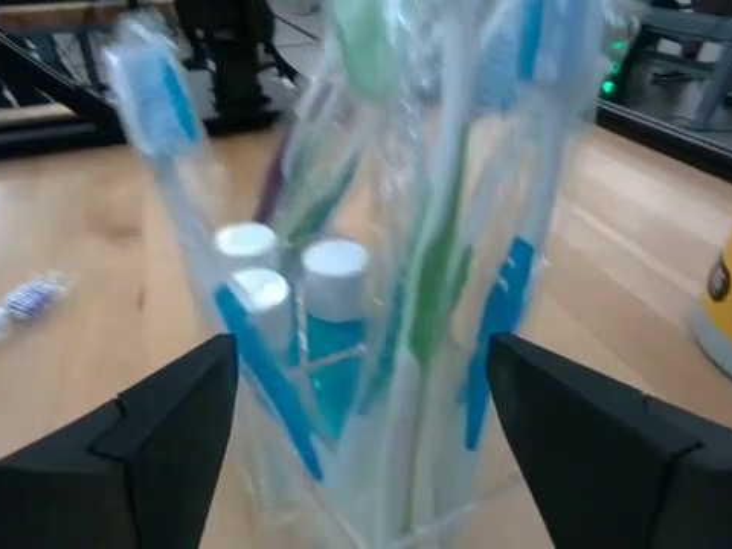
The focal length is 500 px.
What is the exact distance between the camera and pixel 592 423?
76 mm

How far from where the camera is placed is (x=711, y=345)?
10.42 inches

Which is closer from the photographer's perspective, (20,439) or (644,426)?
(644,426)

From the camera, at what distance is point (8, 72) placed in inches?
17.02

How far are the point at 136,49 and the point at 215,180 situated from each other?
33.0 cm

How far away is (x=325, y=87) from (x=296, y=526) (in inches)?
6.39

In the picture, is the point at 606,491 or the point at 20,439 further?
the point at 20,439

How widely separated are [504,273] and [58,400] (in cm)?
21.9

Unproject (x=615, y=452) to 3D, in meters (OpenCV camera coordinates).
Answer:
(0.034, 0.025, 0.072)

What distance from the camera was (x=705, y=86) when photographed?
3206 mm

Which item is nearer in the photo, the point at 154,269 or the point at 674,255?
the point at 154,269

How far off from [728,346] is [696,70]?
11.940ft

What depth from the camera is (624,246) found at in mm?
357

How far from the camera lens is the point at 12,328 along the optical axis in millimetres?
267

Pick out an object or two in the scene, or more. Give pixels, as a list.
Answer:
- station (371, 290)

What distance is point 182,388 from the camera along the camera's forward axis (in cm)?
7.4

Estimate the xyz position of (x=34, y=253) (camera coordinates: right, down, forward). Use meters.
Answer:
(-0.235, -0.015, 0.329)

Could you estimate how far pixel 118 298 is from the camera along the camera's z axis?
0.961 ft
